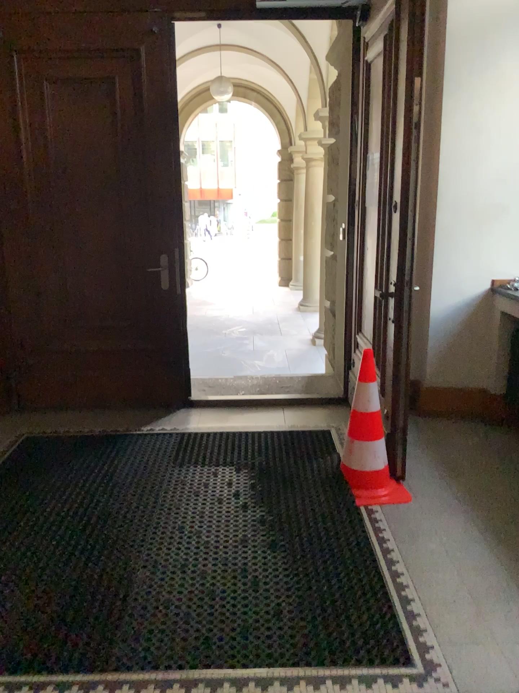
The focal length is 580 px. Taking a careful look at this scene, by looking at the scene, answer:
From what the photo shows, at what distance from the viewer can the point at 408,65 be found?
2600mm

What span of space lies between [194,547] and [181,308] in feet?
6.75

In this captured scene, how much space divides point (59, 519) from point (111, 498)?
0.92 ft

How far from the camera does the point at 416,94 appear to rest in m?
2.62

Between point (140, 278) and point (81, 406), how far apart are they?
41.0 inches

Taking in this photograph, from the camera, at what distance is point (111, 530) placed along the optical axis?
8.73ft

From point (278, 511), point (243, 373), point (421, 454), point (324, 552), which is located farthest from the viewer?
point (243, 373)

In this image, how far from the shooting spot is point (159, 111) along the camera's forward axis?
377 centimetres

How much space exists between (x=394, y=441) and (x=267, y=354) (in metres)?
1.95

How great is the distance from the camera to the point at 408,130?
105 inches

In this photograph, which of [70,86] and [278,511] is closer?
[278,511]

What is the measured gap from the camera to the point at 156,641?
1.99 m

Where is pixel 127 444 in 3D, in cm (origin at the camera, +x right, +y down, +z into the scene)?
(-83, 66, 362)

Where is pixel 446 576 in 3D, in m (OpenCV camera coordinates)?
(0.74, 0.94, 2.29)

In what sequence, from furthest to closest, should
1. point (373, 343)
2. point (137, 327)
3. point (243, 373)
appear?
point (243, 373) → point (137, 327) → point (373, 343)

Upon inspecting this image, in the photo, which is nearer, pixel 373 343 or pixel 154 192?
pixel 373 343

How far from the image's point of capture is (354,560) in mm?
2410

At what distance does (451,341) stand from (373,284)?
113cm

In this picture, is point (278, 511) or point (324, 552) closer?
point (324, 552)

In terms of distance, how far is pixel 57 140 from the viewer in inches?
151

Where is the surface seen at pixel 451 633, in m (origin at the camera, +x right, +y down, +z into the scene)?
(0.67, 1.02, 2.00)

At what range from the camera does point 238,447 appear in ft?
11.8

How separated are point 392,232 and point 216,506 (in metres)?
1.61
